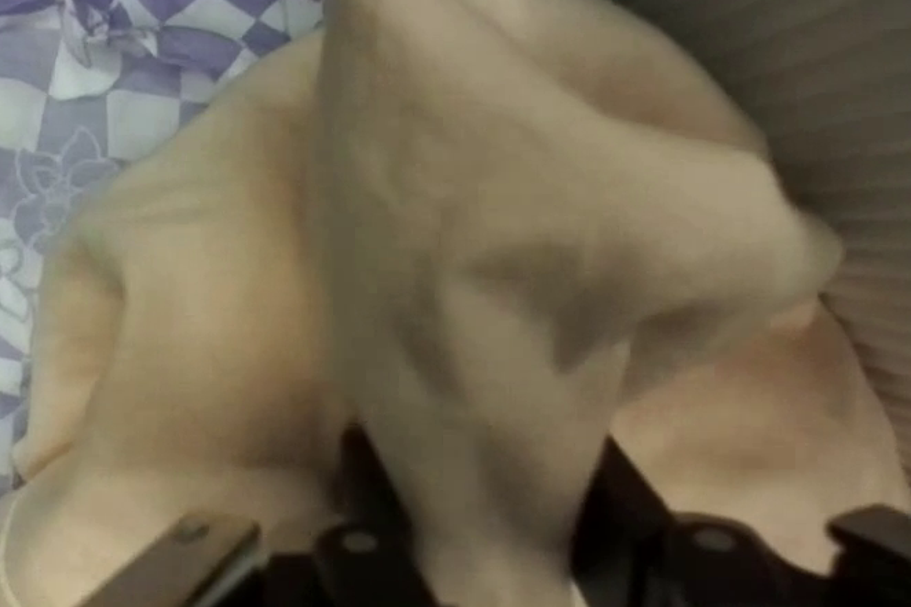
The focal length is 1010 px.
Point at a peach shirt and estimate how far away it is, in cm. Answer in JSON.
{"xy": [200, 353], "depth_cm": 17.3}
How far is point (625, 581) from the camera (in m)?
0.140
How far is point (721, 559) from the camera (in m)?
0.124
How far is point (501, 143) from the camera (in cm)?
13.4
